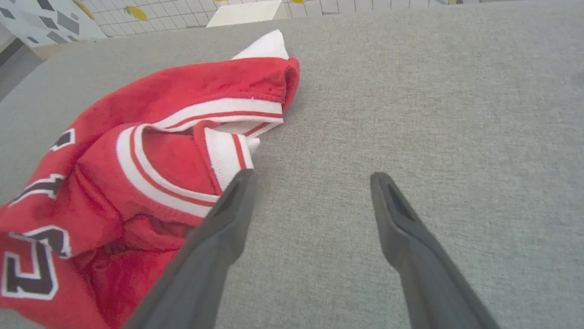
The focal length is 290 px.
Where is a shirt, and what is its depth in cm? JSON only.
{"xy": [103, 176], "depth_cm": 15.9}
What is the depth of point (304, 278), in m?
0.18
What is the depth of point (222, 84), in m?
0.21
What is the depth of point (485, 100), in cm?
21.8
